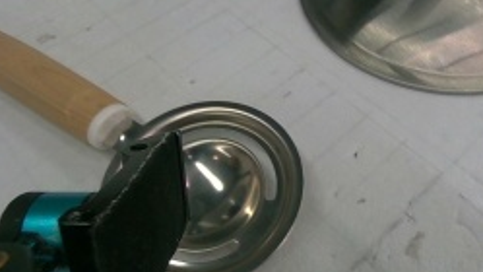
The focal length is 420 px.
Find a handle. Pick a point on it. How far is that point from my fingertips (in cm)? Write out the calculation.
Where the fingertips would meet: at (331, 162), depth ≈ 11.2 cm
Handle: at (22, 72), depth ≈ 17.2 cm
Forward = object depth - fingertip depth = 17.2 - 11.2 = 6.0 cm
Right of the fingertips ≈ -12.2 cm
Down from the fingertips ≈ -3.3 cm
Total distance = √(forward² + right² + down²) = √(6.0² + (-12.2)² + (-3.3)²) = 14.0 cm
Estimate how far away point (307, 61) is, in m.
0.198
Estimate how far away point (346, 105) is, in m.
0.183
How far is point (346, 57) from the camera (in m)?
0.198
